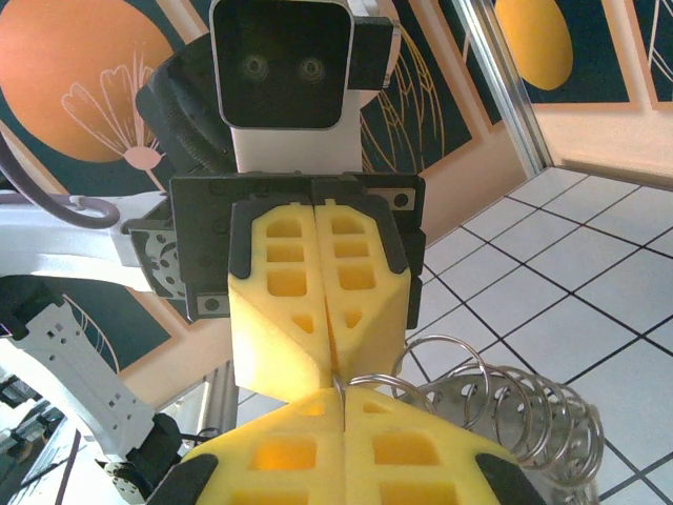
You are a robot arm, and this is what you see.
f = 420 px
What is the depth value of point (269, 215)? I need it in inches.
5.3 inches.
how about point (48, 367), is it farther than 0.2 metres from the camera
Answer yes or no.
Yes.
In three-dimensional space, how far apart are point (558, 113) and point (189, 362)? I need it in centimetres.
83.0 centimetres.
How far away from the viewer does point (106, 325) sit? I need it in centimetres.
79.0 centimetres.
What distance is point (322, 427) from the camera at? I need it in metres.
0.072 metres.
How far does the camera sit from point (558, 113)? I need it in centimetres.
69.4 centimetres.
